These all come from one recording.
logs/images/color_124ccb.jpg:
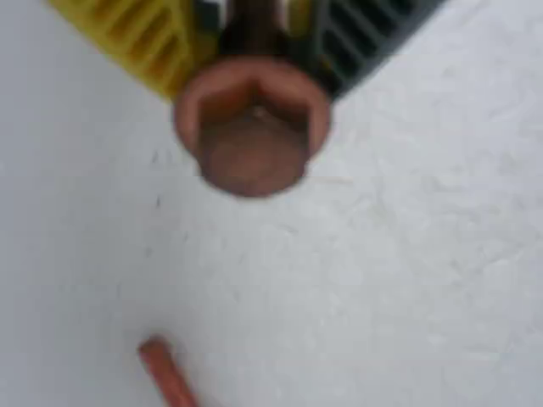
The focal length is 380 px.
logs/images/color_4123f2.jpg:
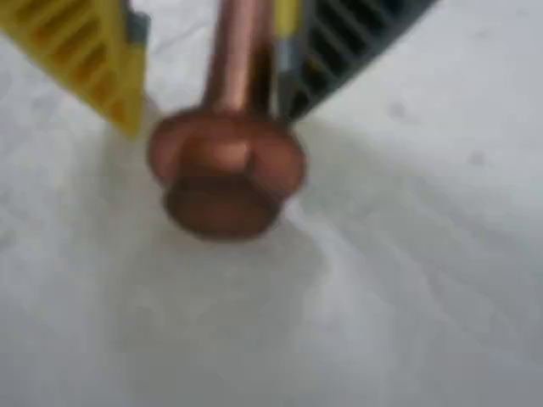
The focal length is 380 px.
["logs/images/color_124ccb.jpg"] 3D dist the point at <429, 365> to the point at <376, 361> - 3.1 centimeters
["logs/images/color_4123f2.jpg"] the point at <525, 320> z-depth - 14.5 centimeters
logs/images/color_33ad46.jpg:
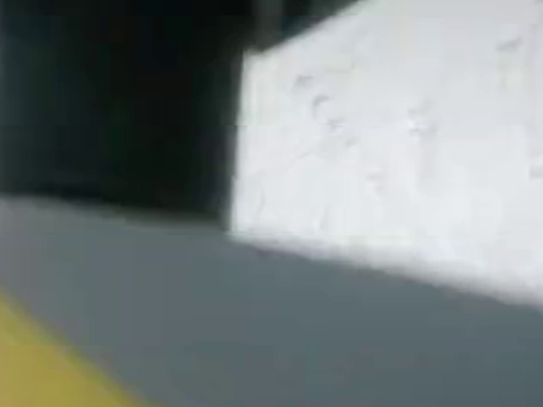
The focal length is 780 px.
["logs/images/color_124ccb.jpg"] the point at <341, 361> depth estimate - 23.5 centimeters
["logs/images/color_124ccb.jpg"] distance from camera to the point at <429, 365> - 23.3 centimeters
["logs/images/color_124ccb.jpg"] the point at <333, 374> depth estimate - 23.3 centimeters
